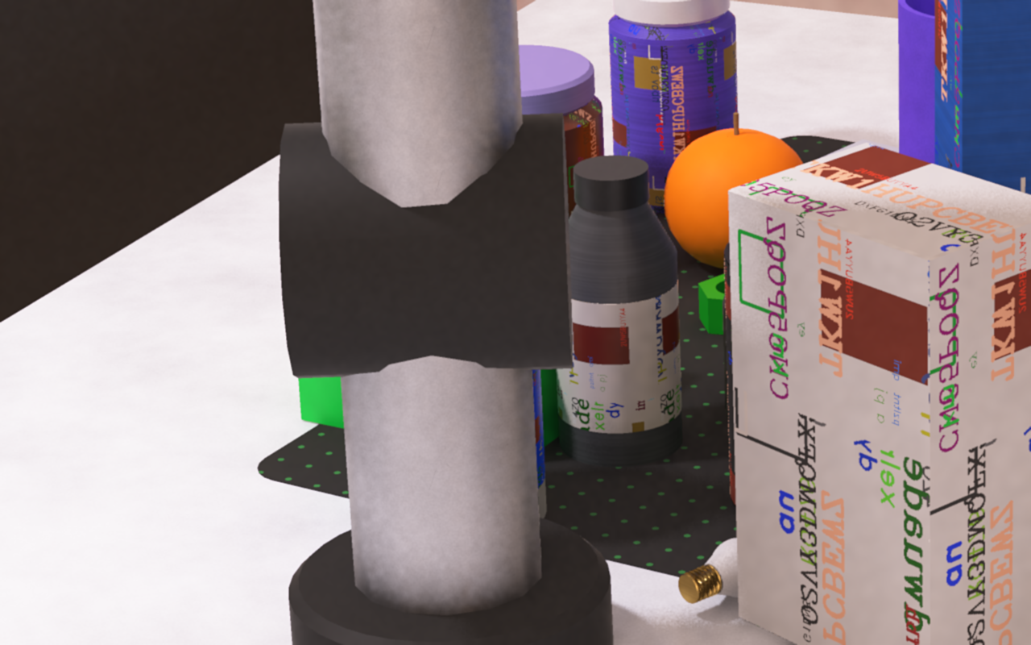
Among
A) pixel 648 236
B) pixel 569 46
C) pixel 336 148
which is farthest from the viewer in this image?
pixel 569 46

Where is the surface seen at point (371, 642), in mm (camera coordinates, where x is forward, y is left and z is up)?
(1223, 50, -111)

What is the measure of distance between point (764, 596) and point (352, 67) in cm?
26.1

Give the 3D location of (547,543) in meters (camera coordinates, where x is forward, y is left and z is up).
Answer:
(1.286, -0.012, -0.081)

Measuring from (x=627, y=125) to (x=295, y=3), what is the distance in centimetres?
42.4

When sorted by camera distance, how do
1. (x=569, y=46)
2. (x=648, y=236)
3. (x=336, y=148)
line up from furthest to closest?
(x=569, y=46)
(x=648, y=236)
(x=336, y=148)

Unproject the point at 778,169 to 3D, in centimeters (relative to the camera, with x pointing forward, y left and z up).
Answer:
(159.4, -11.9, 6.9)

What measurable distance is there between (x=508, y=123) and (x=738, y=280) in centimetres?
11.3

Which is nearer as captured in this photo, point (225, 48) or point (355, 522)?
point (355, 522)

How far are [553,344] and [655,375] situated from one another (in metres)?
0.228

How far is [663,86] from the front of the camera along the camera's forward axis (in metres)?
1.666

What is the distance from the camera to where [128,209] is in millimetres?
1931

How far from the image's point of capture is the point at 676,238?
63.59 inches

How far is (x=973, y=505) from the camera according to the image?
1.213 metres

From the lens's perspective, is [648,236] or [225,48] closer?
[648,236]

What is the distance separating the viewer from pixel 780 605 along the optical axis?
127.8cm

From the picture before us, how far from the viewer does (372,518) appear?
4.049ft

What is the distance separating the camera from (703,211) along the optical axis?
1.592m

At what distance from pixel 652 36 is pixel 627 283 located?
0.288 m

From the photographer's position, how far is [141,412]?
4.934ft

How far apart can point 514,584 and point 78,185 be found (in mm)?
702

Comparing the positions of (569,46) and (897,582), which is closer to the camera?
(897,582)

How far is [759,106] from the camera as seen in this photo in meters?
1.840
